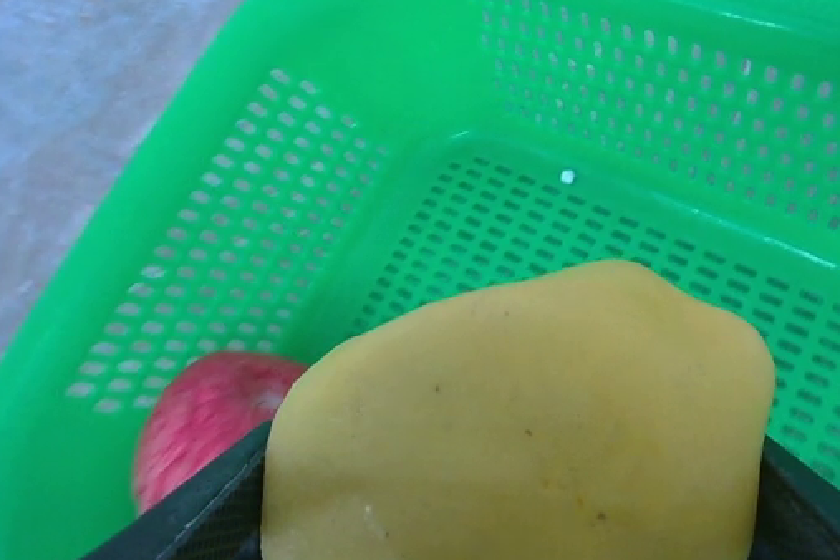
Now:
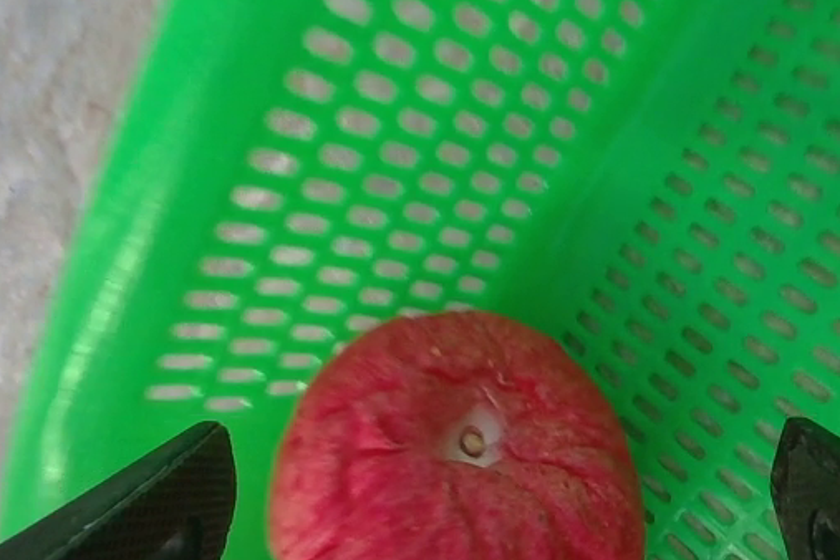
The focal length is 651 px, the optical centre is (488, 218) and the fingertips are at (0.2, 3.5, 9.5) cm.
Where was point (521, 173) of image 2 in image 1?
[296, 276]
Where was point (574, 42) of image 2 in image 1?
[326, 205]
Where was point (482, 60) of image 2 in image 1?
[276, 213]
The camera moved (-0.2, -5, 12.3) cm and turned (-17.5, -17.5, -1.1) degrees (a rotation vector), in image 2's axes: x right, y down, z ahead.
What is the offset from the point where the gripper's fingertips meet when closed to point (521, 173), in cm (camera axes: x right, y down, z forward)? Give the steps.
Match in image 1: (296, 276)
Lens distortion: small
Without the rotation = (296, 276) rotated by (17.5, 17.5, 1.1) degrees = (501, 73)
Parallax in y = 73 − 173 = -100 px
Pixels from centre = 73 − 218 = -145 px
Depth = (focal length × move down − pixels from centre × move ahead) / parallax = (651 × (-5) − (-145) × 12.3) / (-100) = (-3255 − (-1783.5)) / (-100) = -1471.5 / (-100) = 14.7 cm
Right of the camera = (x − centre x) × depth / focal length = (521 − 488) × 14.7 / 651 = 0.7 cm
Down from the camera = (y − centre y) × depth / focal length = (173 − 218) × 14.7 / 651 = -1.0 cm
From the fingertips = (right, down, depth) − fingertips = (0.7, -1.0, 14.7) − (0.2, 3.5, 9.5) = (0.5, -4.5, 5.2) cm
Between the fingers? no
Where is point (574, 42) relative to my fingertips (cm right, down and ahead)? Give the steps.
Match in image 1: (326, 205)
Lens distortion: small
Without the rotation = (326, 205) rotated by (17.5, 17.5, 1.1) degrees = (529, -1)
Parallax in x = 529 − 574 = -45 px
Pixels from centre = 529 − 488 = 41 px
Depth = (focal length × move right − pixels from centre × move ahead) / parallax = (651 × (-0.2) − 41 × 12.3) / (-45) = (-130.2 − 504.3) / (-45) = -634.5 / (-45) = 14.1 cm
Right of the camera = (x − centre x) × depth / focal length = (574 − 488) × 14.1 / 651 = 1.9 cm
Down from the camera = (y − centre y) × depth / focal length = (42 − 218) × 14.1 / 651 = -3.8 cm
From the fingertips = (right, down, depth) − fingertips = (1.9, -3.8, 14.1) − (0.2, 3.5, 9.5) = (1.7, -7.3, 4.6) cm
Between the fingers? no
